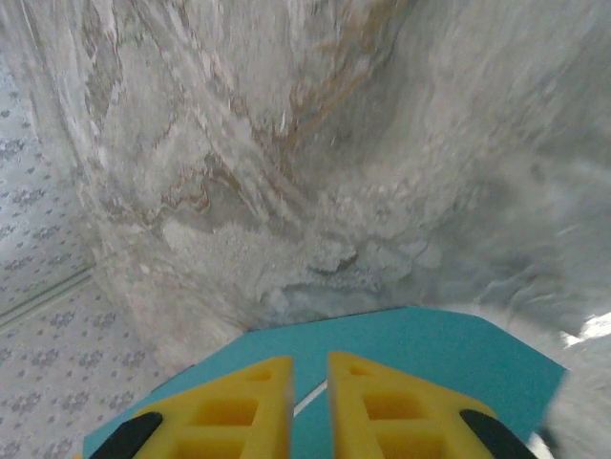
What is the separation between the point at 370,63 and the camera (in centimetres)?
11.3

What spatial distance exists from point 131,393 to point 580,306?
0.887 meters

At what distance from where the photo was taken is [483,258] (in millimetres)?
120

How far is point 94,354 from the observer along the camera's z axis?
2.677ft

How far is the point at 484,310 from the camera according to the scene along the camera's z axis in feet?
0.428

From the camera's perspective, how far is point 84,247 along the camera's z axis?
0.692 m

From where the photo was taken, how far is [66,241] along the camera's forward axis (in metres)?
0.773

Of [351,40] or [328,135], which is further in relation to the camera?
[328,135]

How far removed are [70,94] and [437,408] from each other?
374 mm

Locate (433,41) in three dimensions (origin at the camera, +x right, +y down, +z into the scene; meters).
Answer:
(0.034, -0.050, 0.098)

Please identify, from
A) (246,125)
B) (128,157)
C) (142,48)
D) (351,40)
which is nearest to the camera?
(351,40)

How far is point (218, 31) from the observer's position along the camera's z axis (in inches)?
6.00

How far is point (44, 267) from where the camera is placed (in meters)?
0.789

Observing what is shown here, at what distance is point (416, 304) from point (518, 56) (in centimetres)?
9.7

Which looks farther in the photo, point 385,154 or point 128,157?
point 128,157

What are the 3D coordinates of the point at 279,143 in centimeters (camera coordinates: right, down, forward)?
(-1.2, -3.7, 16.2)

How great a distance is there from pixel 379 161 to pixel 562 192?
5.5 cm

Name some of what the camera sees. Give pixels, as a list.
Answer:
- paper box [431, 354]
